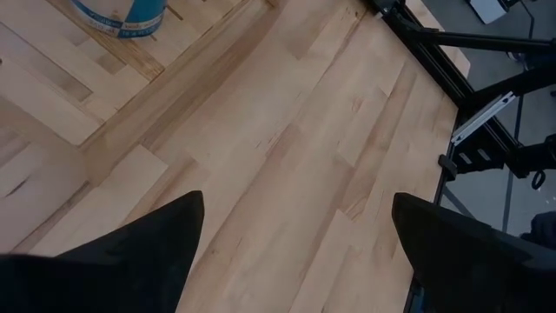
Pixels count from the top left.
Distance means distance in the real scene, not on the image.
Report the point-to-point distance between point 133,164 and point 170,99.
The straight-line distance between point 133,164 and point 170,99 is 93 mm.
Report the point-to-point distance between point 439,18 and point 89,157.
The straight-line distance between point 439,18 and point 89,157 is 3236 mm.
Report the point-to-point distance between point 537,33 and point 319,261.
The straight-line distance between point 537,33 and point 319,261 is 4736 mm.
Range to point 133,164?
The depth at point 133,164 is 314 mm.
